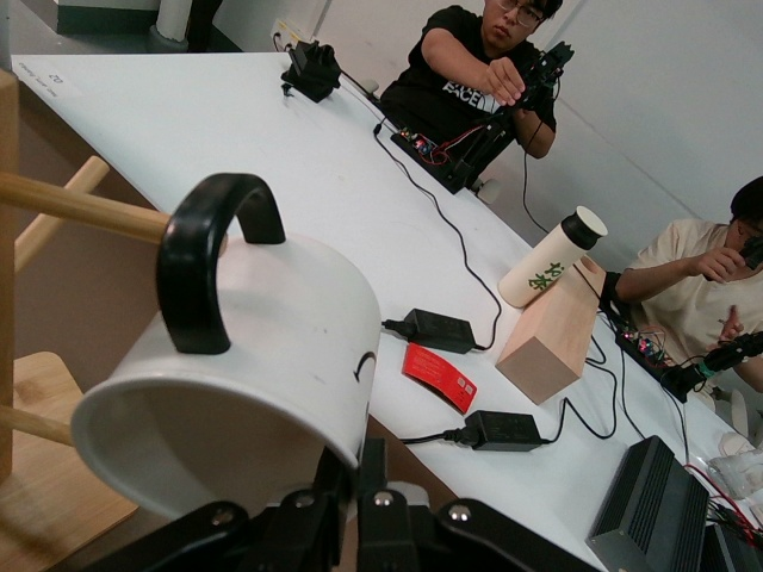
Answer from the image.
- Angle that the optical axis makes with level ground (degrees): 38°
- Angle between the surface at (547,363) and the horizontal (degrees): 88°
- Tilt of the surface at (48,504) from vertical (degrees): 89°
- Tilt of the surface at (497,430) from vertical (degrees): 88°
